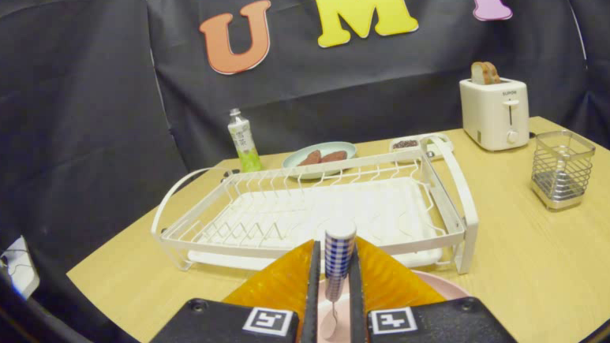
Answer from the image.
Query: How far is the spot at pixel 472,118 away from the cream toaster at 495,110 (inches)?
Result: A string stretched from the spot at pixel 472,118 to the cream toaster at 495,110 would measure 5.7 in.
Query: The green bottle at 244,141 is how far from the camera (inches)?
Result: Relative to the camera, the green bottle at 244,141 sits at a depth of 25.7 in.
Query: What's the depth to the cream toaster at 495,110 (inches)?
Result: From the viewpoint of this photo, the cream toaster at 495,110 is 16.1 in away.
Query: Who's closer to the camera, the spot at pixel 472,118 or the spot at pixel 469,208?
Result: Depth-wise, of the spot at pixel 472,118 and the spot at pixel 469,208, the nearer is the spot at pixel 469,208.
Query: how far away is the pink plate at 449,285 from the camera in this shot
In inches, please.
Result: The depth of the pink plate at 449,285 is 7.1 in.
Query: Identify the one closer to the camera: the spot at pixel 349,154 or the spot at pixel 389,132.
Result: Comparing the spot at pixel 349,154 and the spot at pixel 389,132, the smaller distance from the camera belongs to the spot at pixel 349,154.
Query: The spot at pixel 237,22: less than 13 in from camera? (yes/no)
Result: no
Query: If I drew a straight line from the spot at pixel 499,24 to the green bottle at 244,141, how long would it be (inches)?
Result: The straight-line distance between the spot at pixel 499,24 and the green bottle at 244,141 is 37.6 in.
